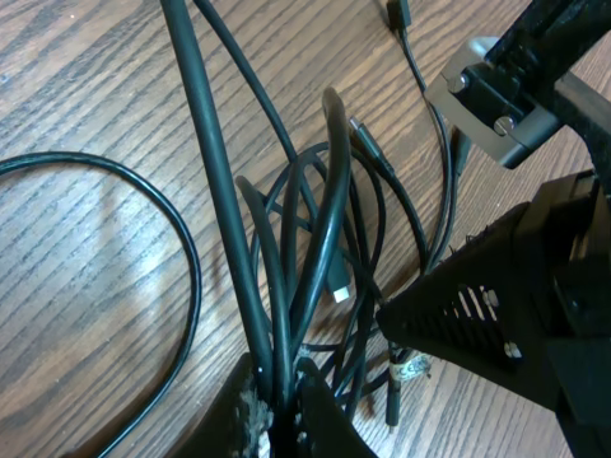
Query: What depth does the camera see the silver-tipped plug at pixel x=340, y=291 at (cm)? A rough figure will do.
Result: 22 cm
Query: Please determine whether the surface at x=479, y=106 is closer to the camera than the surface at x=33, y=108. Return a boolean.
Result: True
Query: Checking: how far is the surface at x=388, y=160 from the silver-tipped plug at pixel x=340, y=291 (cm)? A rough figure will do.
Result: 9 cm
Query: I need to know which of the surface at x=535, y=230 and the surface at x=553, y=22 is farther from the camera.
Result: The surface at x=535, y=230
